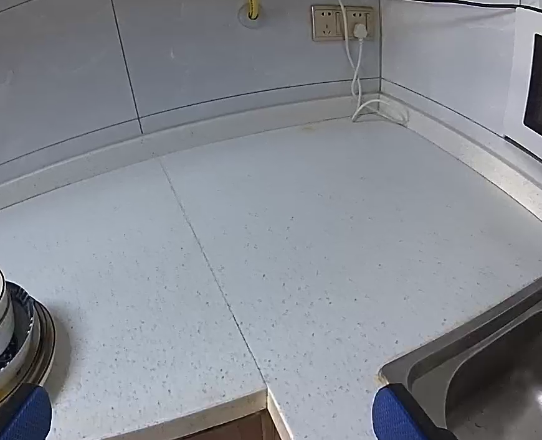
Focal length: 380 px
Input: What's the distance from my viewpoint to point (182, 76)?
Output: Its depth is about 28.5 inches.
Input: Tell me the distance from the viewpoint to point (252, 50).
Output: It's about 29.7 inches away.
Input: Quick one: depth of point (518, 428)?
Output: It's roughly 13.0 inches from the lens.
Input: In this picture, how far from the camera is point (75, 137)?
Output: 27.0 inches, roughly.
